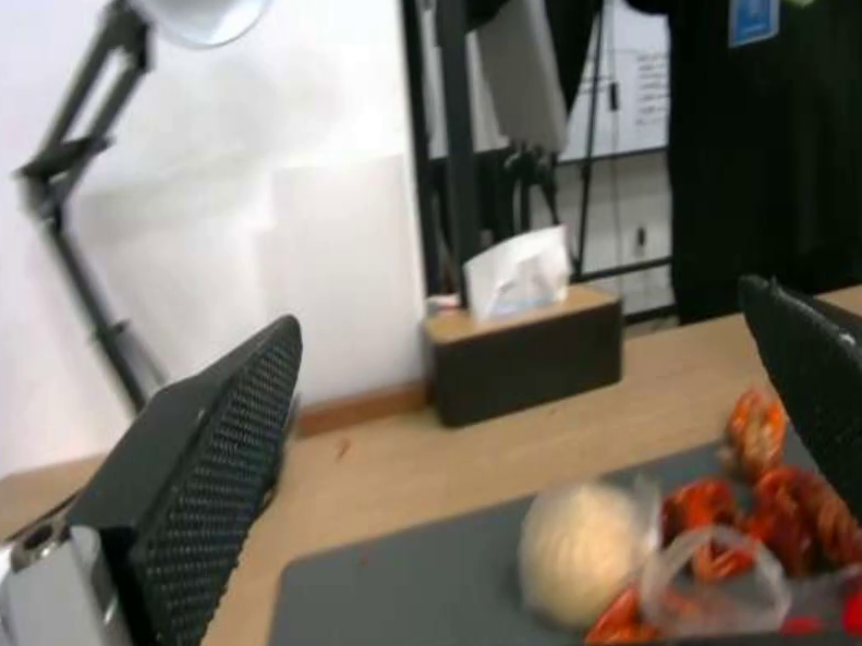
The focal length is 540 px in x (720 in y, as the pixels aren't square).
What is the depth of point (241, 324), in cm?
64.1
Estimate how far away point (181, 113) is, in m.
0.600
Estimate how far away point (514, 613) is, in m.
0.361
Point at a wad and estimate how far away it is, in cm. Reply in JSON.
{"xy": [582, 551], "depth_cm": 34.2}
